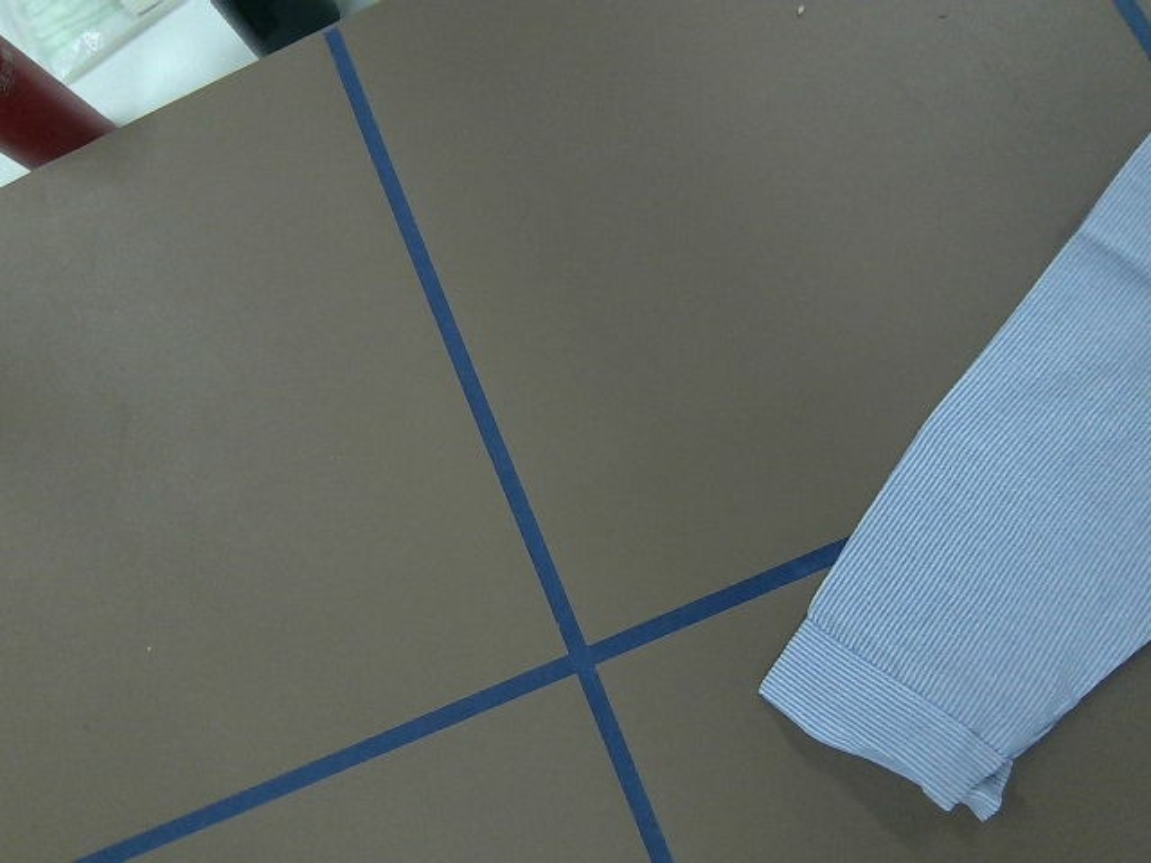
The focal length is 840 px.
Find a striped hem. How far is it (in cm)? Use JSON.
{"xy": [829, 691], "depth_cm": 39.9}
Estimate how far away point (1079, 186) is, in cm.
43.0
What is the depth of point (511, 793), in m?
0.419
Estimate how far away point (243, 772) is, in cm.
43.9
